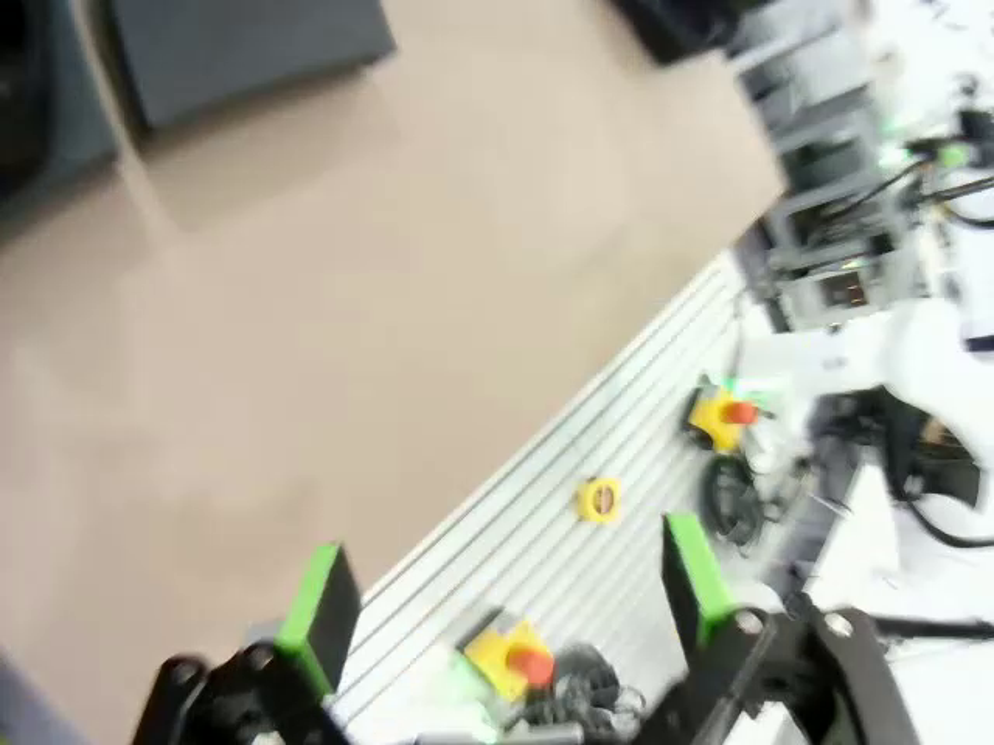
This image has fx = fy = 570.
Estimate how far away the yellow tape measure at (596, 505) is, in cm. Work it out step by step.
Actual span ≈ 5.8 cm
Edges: (595, 521), (599, 477)
Span in the image = √((599 − 595)² + (521 − 477)²) = 44 px
Depth = focal length × actual span ÷ span in the image = 570 × 5.8 ÷ 44 = 75.1 cm
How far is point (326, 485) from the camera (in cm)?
40.7
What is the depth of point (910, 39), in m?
2.219
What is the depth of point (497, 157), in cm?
53.0
